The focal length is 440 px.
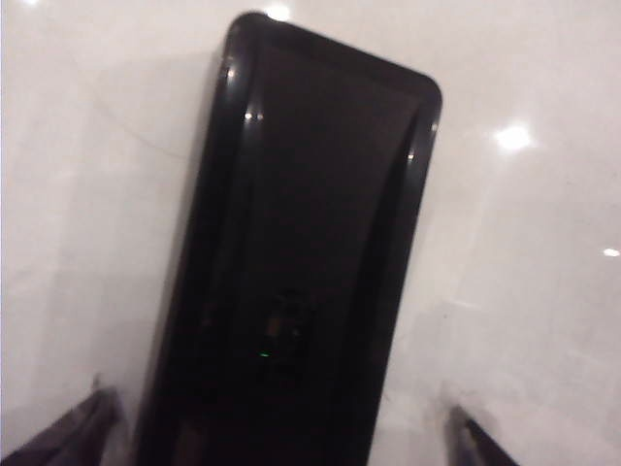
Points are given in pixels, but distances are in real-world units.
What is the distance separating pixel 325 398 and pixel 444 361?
4.1 centimetres

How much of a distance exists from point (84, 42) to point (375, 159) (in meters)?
0.07

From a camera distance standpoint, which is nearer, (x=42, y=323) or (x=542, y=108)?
(x=42, y=323)

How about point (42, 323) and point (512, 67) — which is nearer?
point (42, 323)

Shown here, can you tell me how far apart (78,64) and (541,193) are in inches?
5.08

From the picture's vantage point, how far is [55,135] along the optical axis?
9.9 centimetres

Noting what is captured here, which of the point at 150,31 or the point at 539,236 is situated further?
the point at 539,236

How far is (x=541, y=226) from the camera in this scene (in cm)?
13.5

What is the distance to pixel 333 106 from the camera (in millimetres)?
103

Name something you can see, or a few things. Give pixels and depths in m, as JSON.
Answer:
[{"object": "eraser", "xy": [302, 251], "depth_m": 0.103}]

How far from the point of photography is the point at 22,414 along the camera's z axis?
0.332 feet

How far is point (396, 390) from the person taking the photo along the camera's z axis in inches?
4.92

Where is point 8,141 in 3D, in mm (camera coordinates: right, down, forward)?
(-68, -20, 97)

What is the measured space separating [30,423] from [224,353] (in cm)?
4.8

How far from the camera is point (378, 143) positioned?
0.11 metres

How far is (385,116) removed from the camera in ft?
0.35

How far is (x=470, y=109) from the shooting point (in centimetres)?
12.6

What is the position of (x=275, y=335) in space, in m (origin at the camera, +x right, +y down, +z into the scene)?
(-0.010, 0.024, 0.103)
